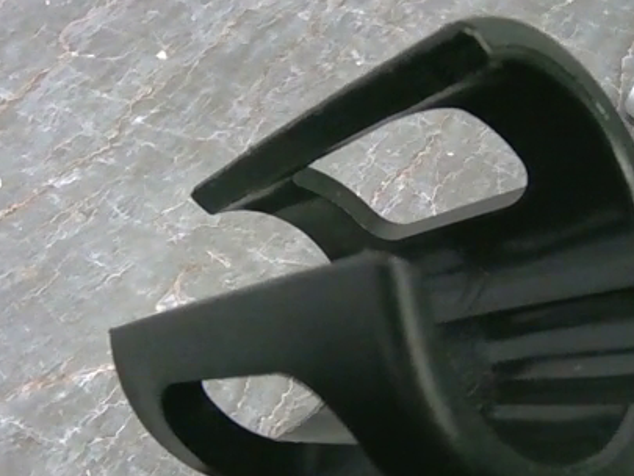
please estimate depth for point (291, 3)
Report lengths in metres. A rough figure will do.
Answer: 0.37 m
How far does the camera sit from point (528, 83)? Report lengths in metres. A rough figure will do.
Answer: 0.07 m
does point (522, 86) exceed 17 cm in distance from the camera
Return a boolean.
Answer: false
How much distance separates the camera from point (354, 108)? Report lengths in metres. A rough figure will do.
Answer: 0.08 m
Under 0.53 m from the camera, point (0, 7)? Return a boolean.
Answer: true
